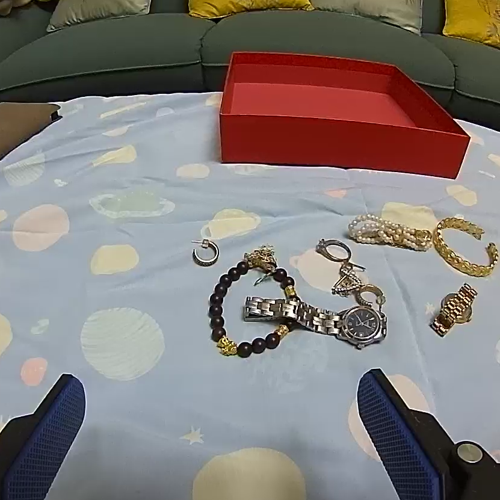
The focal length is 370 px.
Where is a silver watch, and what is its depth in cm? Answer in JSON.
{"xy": [360, 325], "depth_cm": 20.3}
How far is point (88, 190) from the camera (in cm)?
31.2
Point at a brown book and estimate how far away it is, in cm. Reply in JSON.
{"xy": [9, 124], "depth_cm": 41.5}
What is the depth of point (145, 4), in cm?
103.2
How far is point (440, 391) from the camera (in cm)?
17.6
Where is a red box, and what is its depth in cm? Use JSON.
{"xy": [330, 127], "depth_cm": 29.4}
